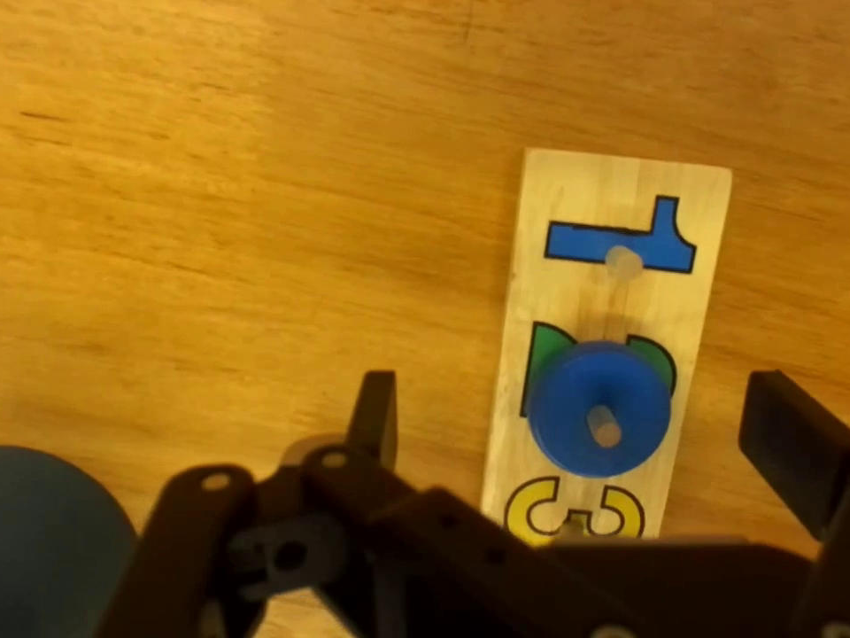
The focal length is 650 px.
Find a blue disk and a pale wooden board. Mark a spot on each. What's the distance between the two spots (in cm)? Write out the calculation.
Blue disk: pixel (599, 375), depth ≈ 17.4 cm
Pale wooden board: pixel (587, 189), depth ≈ 17.0 cm
Gap in the image plane ≈ 4.9 cm
Depth gap = 17.4 - 17.0 = 0.4 cm
Straight-line distance = √(gap in the image plane² + depth gap²) = √(4.9² + 0.4²) = 4.9 cm
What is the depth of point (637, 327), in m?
0.179
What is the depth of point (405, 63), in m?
0.170
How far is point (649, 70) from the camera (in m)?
0.169
